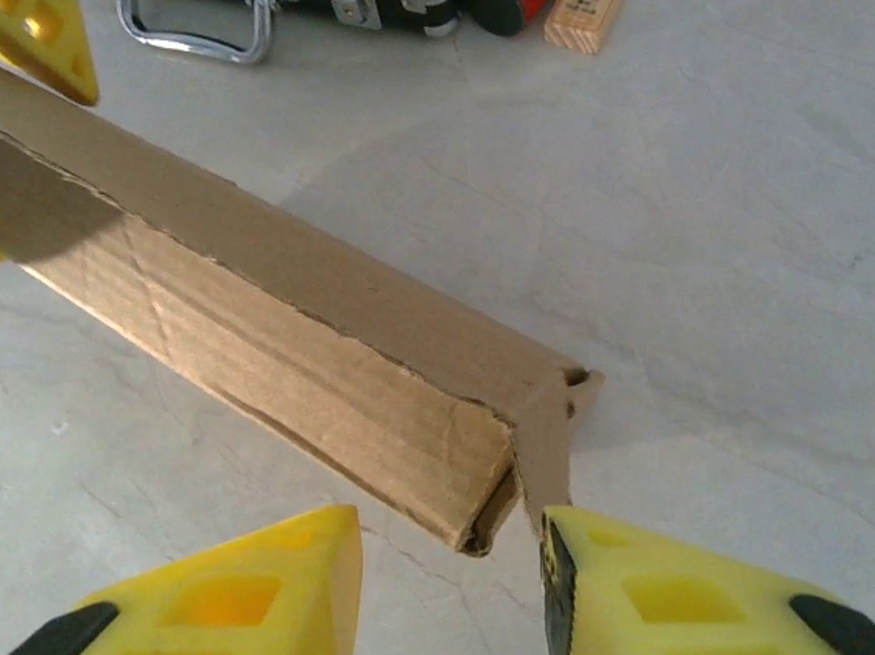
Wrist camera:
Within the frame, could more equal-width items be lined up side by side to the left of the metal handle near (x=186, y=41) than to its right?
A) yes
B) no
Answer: B)
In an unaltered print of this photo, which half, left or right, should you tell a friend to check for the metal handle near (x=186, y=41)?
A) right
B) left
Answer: B)
